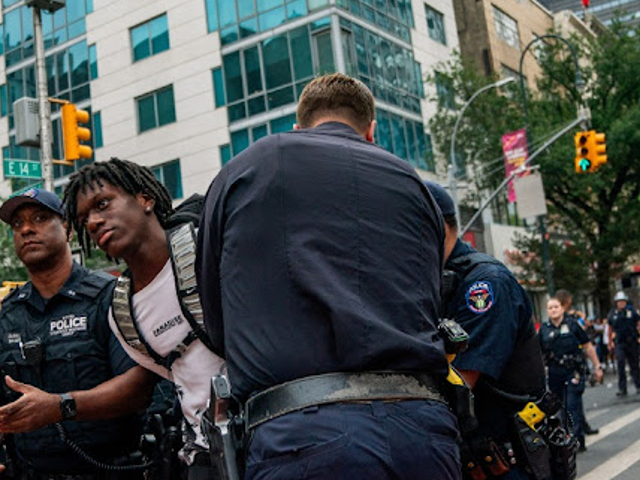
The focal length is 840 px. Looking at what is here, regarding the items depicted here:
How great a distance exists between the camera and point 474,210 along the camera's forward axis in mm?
34412

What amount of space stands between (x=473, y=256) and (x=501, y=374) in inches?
18.4

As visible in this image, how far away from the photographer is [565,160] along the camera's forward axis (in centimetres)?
3079

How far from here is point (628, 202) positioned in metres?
32.8

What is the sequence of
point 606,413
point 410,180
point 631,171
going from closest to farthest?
point 410,180 → point 606,413 → point 631,171

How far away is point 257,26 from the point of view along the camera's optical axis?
2909cm

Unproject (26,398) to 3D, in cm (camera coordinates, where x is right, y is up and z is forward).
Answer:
(-102, -55, 298)

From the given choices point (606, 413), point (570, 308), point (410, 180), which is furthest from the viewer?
point (606, 413)

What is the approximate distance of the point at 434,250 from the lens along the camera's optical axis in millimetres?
2160

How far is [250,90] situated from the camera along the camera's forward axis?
28.9m

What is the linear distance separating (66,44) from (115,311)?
3323 centimetres

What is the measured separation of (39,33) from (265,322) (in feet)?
45.3

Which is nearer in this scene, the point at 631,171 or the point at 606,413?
the point at 606,413

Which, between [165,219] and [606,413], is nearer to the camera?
[165,219]

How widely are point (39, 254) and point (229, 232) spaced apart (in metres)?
1.90

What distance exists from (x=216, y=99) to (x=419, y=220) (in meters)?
28.3

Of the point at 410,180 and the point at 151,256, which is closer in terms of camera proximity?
the point at 410,180

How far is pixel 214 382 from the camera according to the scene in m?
2.13

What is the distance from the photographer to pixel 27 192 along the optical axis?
12.1 feet

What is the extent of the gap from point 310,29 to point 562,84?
12.4 meters

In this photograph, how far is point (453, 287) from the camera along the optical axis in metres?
3.02

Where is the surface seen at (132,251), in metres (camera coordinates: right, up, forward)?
(-0.67, -0.04, 3.06)

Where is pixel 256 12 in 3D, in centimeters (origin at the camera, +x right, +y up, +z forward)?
(-213, 768, 2915)
